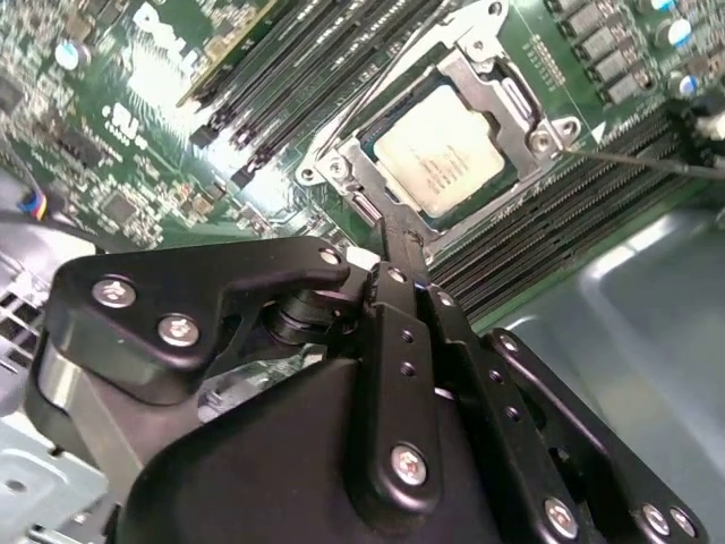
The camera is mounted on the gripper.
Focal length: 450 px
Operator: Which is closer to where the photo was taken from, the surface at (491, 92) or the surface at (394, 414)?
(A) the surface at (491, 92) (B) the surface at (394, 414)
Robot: (B)
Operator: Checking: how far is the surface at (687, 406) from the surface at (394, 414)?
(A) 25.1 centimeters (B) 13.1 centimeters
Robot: (B)
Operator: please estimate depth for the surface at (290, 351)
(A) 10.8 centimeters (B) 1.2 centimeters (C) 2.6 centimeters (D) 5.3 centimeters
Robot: (A)
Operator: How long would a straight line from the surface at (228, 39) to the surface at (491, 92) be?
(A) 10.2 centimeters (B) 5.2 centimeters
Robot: (A)
